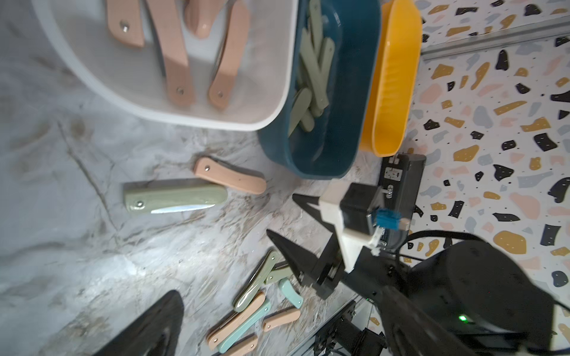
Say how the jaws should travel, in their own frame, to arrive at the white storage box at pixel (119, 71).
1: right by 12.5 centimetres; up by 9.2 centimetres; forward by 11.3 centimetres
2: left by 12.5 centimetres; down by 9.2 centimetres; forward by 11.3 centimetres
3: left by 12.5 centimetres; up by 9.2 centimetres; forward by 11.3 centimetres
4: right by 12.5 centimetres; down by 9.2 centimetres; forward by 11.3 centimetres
3
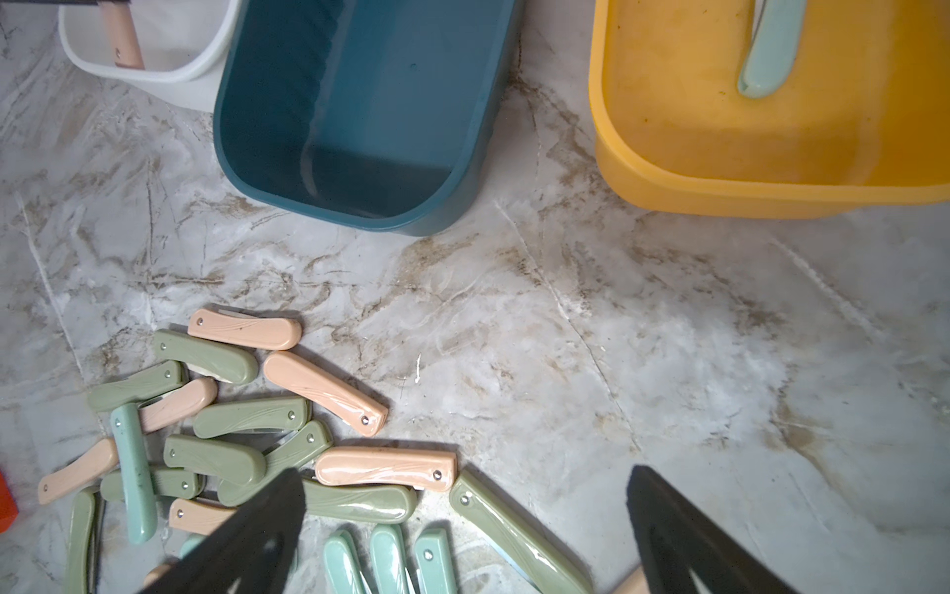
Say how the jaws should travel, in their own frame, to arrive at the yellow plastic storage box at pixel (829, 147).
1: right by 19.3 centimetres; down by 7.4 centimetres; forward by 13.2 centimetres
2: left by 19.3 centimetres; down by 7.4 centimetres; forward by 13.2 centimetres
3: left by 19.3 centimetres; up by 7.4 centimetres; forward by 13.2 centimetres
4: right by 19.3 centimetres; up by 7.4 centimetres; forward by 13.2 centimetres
4
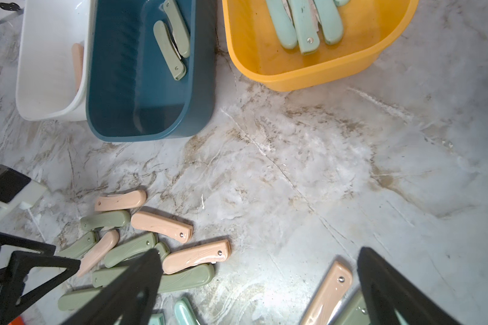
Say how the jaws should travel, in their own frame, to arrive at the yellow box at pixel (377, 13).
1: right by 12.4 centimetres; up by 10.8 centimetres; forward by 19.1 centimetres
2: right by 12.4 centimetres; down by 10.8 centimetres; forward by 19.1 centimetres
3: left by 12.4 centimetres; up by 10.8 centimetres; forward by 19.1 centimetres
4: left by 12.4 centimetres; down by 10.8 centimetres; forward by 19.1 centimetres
1
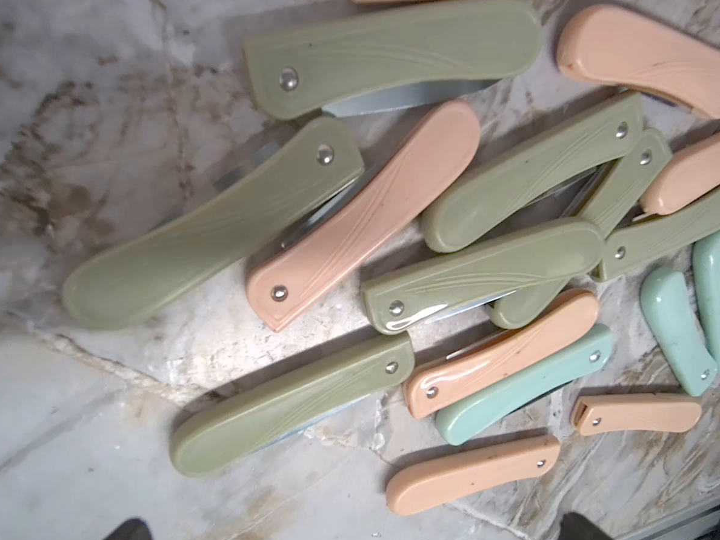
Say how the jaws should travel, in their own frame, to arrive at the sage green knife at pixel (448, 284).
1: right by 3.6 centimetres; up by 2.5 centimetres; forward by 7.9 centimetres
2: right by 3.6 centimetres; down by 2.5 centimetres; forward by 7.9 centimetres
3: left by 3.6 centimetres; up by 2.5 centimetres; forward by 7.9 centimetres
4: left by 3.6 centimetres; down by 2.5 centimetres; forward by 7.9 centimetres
1
